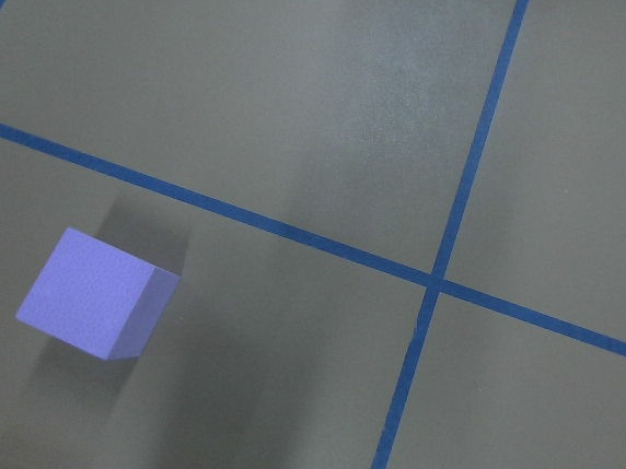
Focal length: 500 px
What width must the gripper clear to close on the purple block? Give it in cm.
Answer: 8 centimeters.
Estimate the distance from the camera to the purple block. Give it in cm.
Answer: 31 centimeters.
